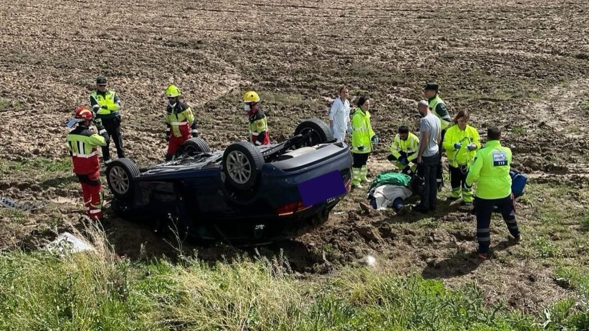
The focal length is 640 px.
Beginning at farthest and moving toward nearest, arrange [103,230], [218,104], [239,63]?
1. [239,63]
2. [218,104]
3. [103,230]

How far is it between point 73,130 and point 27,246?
1874 millimetres

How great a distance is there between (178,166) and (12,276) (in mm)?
2740

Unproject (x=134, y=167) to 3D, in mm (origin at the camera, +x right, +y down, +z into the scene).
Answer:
(-2231, 32, 8963)

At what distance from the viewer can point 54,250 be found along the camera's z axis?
23.7 ft

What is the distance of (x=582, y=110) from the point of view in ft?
46.7

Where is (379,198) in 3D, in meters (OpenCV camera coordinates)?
(1.31, 0.51, 9.93)

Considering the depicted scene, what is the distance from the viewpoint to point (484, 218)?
319 inches

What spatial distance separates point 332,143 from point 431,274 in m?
2.02

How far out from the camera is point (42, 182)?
36.1ft

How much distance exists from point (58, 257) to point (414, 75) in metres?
12.2

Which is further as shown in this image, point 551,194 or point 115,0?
point 115,0

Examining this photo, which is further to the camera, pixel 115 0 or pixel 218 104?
pixel 115 0

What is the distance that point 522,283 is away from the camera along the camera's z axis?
284 inches

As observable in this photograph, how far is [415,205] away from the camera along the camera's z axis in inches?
388

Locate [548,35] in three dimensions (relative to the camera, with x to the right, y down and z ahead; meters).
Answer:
(8.12, -4.18, 20.54)

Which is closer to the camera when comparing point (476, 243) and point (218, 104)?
point (476, 243)

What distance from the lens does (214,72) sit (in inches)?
718

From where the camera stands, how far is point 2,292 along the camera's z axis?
6.30m

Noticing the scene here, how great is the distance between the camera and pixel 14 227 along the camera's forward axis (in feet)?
30.1

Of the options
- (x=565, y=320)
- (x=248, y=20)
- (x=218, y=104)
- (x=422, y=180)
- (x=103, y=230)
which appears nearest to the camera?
(x=565, y=320)

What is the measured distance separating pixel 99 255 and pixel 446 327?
3.67 m

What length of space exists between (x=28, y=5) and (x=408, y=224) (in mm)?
22671
